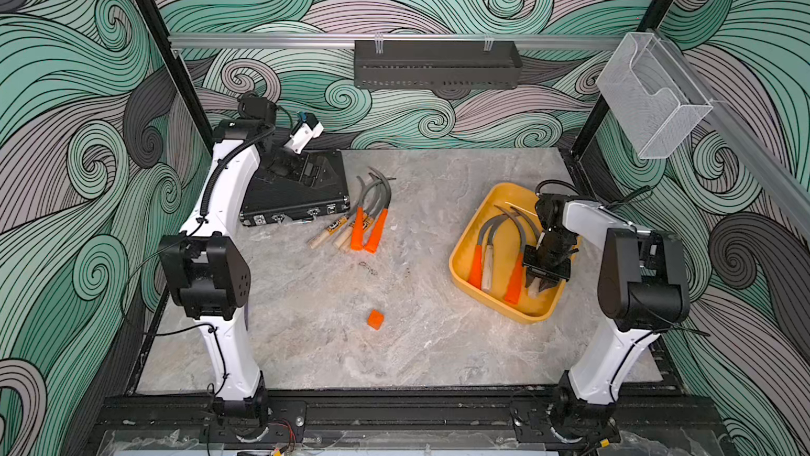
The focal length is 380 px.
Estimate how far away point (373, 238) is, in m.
1.02
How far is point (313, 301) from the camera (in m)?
0.92
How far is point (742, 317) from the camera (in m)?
0.72
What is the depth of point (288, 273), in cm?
96.1
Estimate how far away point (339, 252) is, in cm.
99.7
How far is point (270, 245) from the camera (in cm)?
101.5
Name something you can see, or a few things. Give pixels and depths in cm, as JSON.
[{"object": "small orange block", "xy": [374, 320], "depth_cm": 86.0}]
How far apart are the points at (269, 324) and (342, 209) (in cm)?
34.3
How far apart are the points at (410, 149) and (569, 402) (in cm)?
81.1
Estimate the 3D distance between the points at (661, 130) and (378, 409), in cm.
81.7
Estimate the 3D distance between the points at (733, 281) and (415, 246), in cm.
65.2
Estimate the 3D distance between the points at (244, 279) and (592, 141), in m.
1.11
